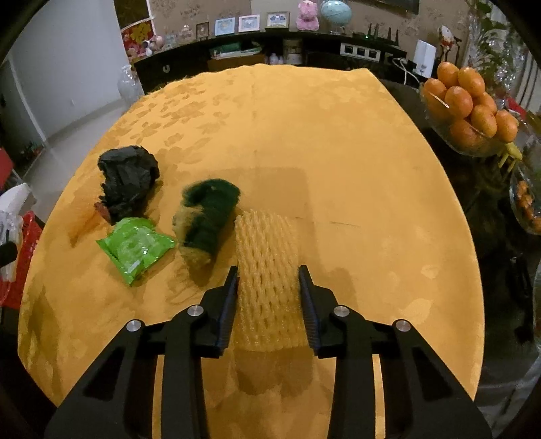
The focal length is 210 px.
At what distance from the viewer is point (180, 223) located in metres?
0.129

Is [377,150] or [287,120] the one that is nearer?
[377,150]

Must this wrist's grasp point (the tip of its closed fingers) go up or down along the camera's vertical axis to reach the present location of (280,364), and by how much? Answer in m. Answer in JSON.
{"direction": "down", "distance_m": 0.049}

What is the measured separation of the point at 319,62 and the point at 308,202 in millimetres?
1135

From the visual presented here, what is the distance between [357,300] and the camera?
0.123 m

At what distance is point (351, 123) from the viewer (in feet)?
0.786

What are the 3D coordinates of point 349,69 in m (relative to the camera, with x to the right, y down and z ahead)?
(0.444, -0.847, 0.861)

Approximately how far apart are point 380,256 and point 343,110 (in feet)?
0.747

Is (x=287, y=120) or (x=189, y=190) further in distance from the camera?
(x=287, y=120)

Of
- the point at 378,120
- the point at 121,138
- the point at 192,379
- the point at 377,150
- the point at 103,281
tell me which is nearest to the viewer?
the point at 192,379

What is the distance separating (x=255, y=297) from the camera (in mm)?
104

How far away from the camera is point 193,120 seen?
0.875 feet

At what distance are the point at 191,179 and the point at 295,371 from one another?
18.6cm

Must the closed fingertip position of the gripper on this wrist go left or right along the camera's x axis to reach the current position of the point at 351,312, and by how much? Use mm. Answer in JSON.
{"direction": "right", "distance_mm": 31}

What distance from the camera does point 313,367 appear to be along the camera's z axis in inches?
3.99

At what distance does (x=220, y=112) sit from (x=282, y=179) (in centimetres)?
17.3

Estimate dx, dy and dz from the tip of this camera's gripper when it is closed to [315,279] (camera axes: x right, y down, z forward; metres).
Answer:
(0.030, 0.002, 0.004)

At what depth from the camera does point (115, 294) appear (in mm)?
130

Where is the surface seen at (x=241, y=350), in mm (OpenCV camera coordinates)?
(-17, 79, 110)

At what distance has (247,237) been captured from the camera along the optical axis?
0.393 feet

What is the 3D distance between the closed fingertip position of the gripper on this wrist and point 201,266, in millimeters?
52

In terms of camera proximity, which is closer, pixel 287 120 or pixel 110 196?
pixel 110 196

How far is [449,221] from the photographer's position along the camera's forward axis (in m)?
0.141

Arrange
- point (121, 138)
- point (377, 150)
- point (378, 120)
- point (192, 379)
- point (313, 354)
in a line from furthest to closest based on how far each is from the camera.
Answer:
point (121, 138) > point (378, 120) > point (377, 150) > point (313, 354) > point (192, 379)

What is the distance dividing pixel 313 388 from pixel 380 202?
0.507 ft

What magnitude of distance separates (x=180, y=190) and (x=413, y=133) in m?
0.300

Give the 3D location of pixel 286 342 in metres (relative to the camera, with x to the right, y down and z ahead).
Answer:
(0.010, 0.069, 0.105)
